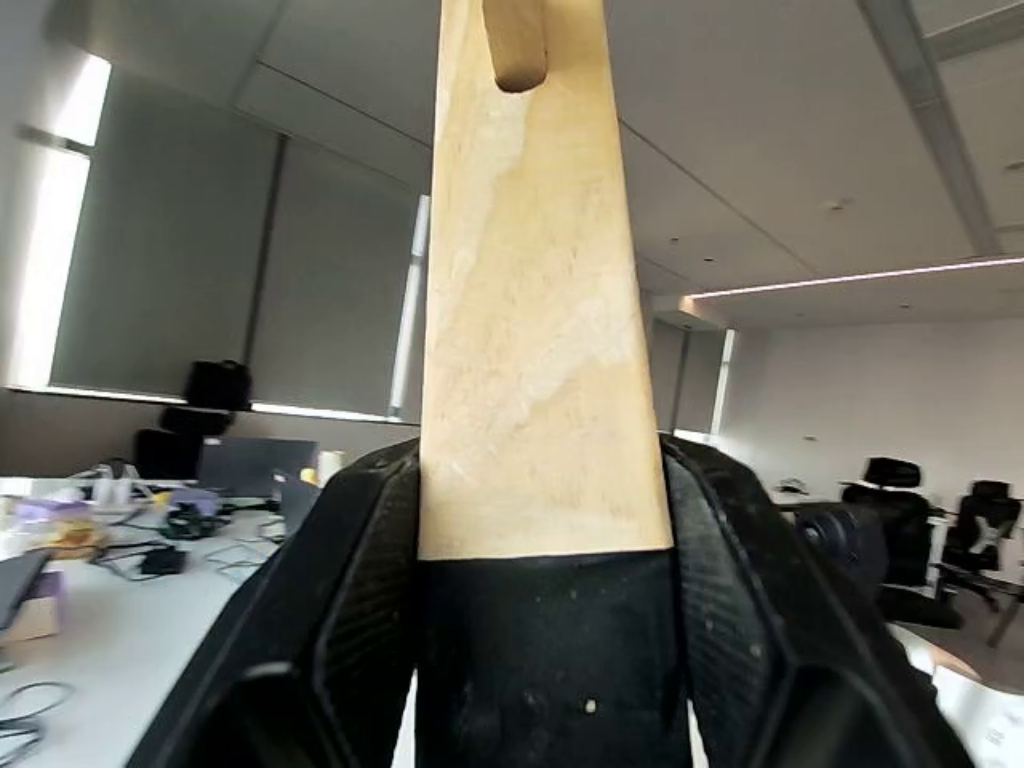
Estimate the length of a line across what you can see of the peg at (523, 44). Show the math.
True size ~ 1.1 cm
Endpoints: (488, 47), (545, 43)
Size in the image = sqrt((545 - 488)**2 + (47 - 43)**2) = 57 px
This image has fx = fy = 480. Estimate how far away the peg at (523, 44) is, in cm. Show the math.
Depth = focal length * true size / size in the image = 480 * 1.1 / 57 = 9.3 cm
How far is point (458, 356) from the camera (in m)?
0.087
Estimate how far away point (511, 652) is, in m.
0.073
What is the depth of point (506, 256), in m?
0.090
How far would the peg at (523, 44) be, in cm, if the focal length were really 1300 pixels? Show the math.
Depth = focal length * true size / size in the image = 1300 * 1.1 / 57 = 25.1 cm
